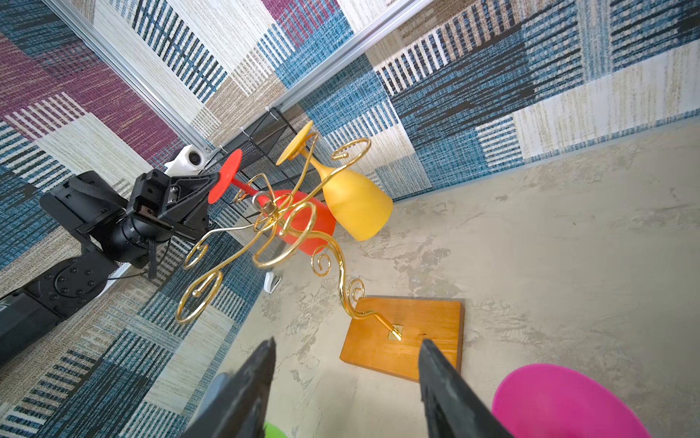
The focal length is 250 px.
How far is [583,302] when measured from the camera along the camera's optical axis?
326 millimetres

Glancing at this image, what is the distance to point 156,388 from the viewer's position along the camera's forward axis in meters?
0.656

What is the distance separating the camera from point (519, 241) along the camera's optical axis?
1.412ft

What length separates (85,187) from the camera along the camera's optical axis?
32.3 centimetres

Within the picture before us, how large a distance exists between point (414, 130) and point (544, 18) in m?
0.274

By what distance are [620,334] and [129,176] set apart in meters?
1.050

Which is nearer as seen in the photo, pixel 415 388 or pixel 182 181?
pixel 182 181

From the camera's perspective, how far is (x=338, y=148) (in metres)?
0.705

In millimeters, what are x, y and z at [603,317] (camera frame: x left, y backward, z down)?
(-320, -306, 117)

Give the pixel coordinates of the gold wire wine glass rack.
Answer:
(342, 280)

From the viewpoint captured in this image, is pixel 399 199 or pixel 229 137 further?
pixel 229 137

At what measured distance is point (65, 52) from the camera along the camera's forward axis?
0.644 meters

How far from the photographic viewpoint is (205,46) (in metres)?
0.602

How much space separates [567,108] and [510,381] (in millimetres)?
511

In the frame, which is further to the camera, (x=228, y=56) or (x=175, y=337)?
(x=175, y=337)

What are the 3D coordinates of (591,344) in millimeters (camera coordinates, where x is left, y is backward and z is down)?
(-296, -296, 145)

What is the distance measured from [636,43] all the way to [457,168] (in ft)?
1.070

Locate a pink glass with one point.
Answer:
[560,398]

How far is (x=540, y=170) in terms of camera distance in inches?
19.64
